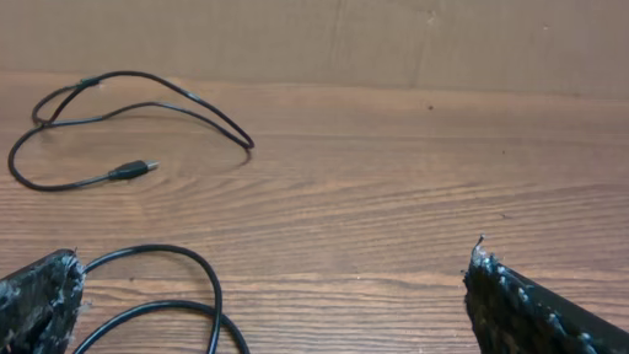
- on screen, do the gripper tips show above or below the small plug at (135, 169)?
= below
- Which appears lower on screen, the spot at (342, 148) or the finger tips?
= the finger tips
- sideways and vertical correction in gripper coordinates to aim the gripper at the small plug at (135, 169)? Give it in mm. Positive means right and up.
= -140, -130
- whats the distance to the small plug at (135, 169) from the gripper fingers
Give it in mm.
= 324
